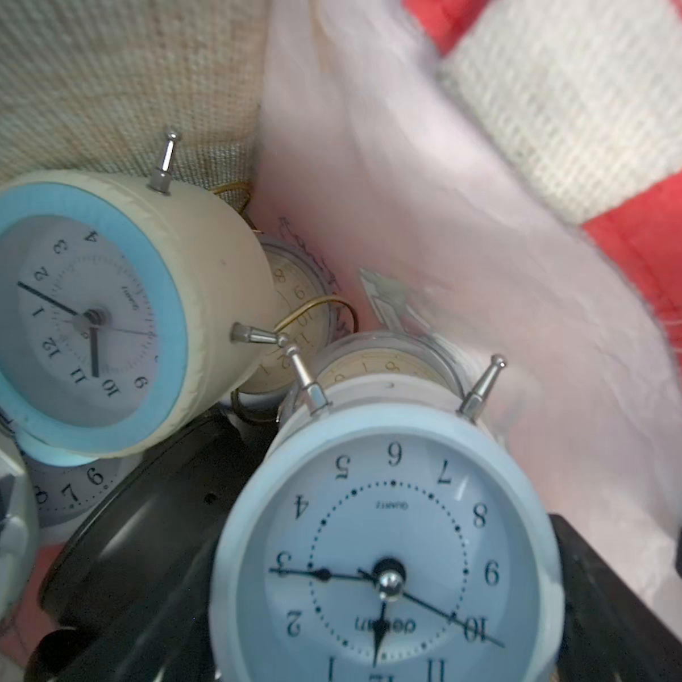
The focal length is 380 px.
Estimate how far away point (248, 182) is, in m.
0.17
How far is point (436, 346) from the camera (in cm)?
16.5
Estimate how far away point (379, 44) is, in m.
0.07
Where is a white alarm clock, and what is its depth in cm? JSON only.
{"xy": [387, 555], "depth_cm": 9.3}
